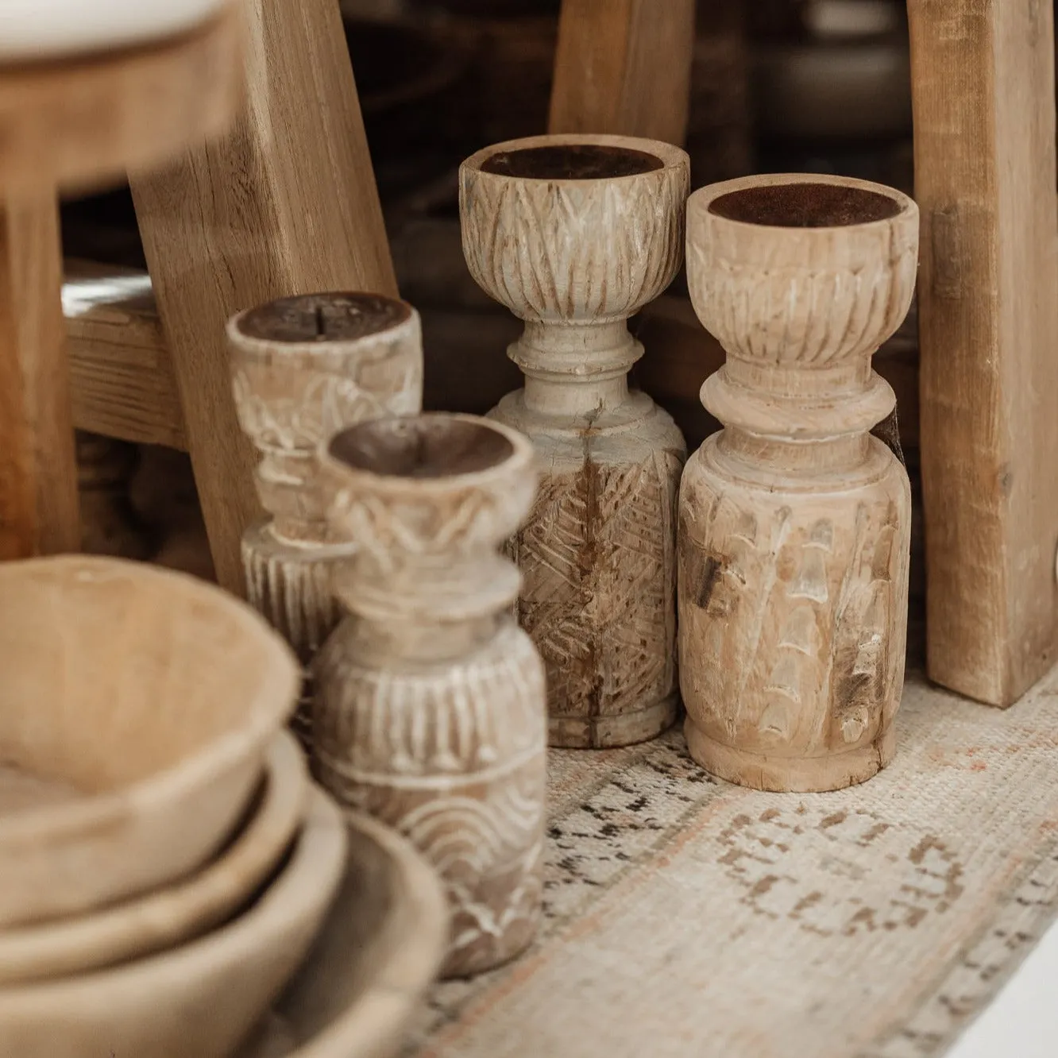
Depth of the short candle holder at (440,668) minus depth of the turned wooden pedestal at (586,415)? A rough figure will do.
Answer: -18cm
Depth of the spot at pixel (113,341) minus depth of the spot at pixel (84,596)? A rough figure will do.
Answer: 29cm
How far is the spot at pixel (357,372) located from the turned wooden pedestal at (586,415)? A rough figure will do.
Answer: 18cm
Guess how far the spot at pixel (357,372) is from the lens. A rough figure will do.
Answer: 92cm
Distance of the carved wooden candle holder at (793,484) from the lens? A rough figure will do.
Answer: 102cm
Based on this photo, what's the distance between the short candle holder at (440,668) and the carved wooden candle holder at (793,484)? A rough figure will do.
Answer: 20cm
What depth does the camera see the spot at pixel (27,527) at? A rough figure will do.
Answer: 97cm
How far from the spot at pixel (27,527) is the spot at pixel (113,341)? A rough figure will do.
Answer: 23cm
